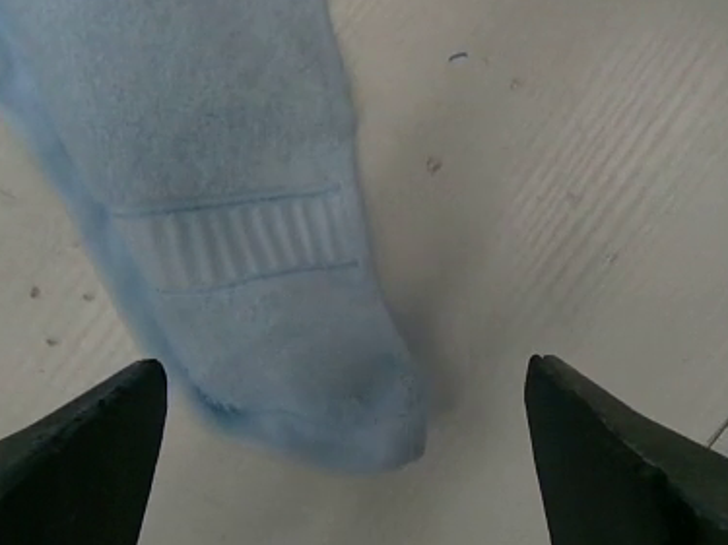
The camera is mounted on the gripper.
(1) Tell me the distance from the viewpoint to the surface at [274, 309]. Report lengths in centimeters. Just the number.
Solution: 20.5
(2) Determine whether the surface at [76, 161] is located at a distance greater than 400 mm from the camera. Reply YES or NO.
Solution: NO.
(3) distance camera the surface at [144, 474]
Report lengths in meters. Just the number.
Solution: 0.136
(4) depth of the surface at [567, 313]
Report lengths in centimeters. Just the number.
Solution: 21.7
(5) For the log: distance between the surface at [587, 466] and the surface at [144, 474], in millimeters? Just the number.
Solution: 76
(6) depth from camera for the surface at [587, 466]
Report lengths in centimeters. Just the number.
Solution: 10.7
